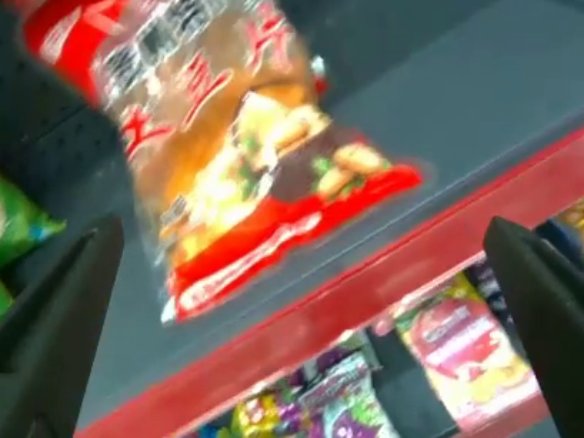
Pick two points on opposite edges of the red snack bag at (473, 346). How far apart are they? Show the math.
Physical span ≈ 11.3 cm
Edge pixels: (427, 376), (503, 328)
Span in pixels = √((503 - 427)² + (376 - 328)²) = 90 px
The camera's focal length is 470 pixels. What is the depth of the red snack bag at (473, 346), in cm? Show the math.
Depth = focal length × physical span / span in pixels = 470 × 11.3 / 90 = 59.0 cm
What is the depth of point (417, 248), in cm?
27.2
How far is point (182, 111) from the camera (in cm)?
30.6
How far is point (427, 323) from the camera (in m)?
0.622
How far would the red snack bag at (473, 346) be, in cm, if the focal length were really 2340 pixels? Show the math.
Depth = focal length × physical span / span in pixels = 2340 × 11.3 / 90 = 293.8 cm
